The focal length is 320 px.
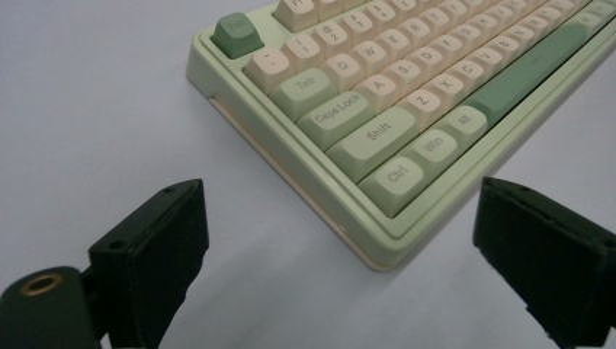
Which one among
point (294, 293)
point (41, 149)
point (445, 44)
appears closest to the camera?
point (294, 293)

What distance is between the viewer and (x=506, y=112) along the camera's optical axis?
15.2 centimetres

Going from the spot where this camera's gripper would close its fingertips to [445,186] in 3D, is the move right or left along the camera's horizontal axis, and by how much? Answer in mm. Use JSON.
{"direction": "right", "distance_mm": 45}

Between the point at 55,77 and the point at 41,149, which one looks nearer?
the point at 41,149

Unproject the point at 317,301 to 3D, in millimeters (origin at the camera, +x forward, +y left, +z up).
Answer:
(119, -3, -48)

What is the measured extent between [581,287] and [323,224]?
0.09 m

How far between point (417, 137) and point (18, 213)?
0.555 feet

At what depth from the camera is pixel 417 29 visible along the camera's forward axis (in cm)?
17.2

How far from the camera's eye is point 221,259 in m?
0.12

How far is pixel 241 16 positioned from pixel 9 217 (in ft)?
0.43

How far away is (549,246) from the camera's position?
0.07 meters

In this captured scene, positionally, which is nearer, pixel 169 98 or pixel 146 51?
pixel 169 98

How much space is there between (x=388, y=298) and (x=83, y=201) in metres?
0.13

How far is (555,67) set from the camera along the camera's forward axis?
0.572ft

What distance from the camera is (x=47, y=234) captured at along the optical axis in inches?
4.92

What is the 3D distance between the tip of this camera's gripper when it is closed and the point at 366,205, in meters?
0.01

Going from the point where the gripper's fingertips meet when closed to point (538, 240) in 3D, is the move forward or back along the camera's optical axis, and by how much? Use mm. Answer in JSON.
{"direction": "back", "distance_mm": 43}

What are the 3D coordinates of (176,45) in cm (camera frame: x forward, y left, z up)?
(19.7, 8.3, 8.1)

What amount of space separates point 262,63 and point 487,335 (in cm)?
14.1

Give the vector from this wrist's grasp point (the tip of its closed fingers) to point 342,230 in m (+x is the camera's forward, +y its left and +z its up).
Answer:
(0.015, -0.004, -0.015)

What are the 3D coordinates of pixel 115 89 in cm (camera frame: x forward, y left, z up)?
(17.2, 10.6, 4.7)

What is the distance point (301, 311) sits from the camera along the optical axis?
0.12 m

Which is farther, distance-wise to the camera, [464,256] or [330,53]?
[330,53]

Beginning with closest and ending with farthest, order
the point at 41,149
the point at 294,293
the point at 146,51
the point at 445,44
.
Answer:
the point at 294,293, the point at 41,149, the point at 445,44, the point at 146,51

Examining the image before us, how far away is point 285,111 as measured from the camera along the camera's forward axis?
0.447ft

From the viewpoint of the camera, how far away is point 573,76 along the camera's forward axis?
6.92 inches

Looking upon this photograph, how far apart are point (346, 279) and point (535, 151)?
0.424 feet
